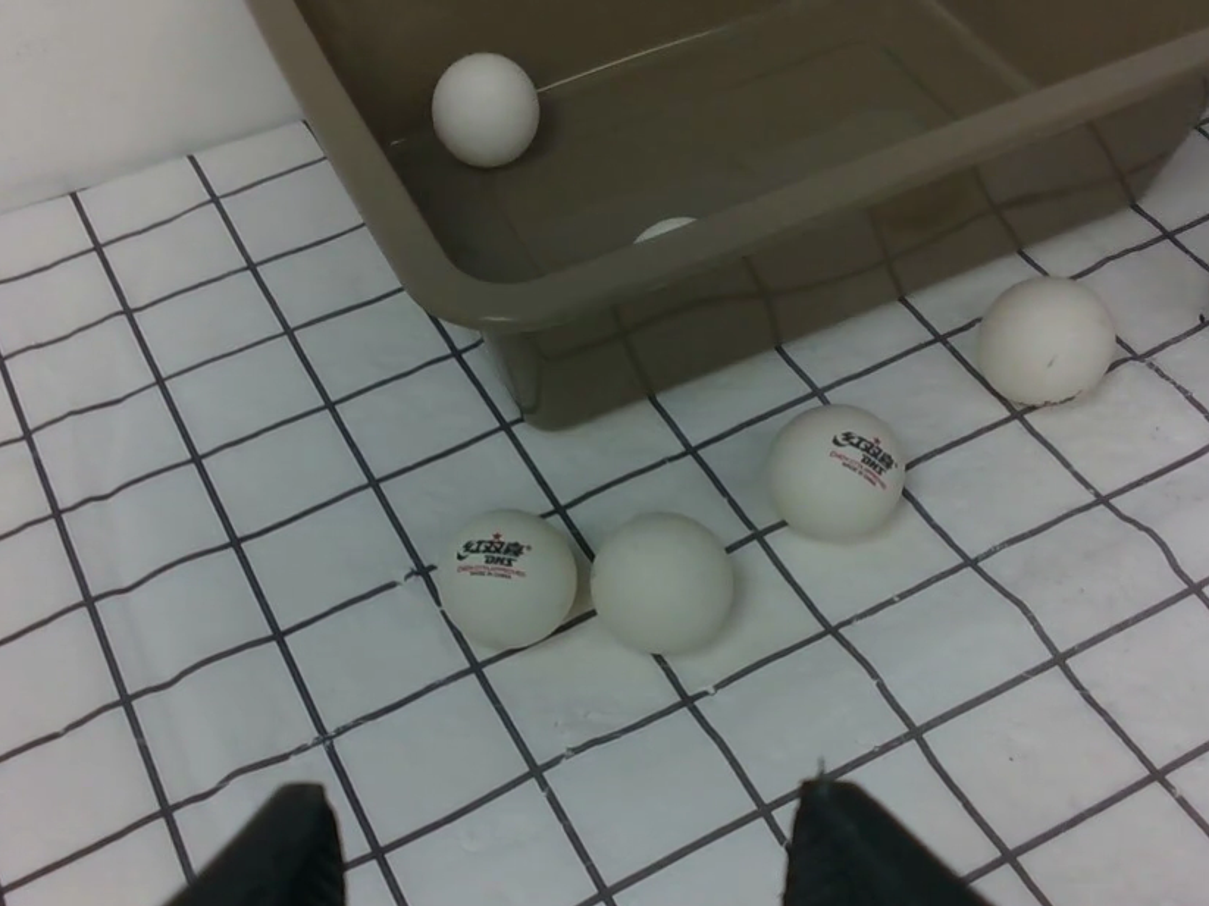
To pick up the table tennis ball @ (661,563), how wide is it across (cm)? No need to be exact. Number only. 4
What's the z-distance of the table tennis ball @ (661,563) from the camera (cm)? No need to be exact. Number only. 36
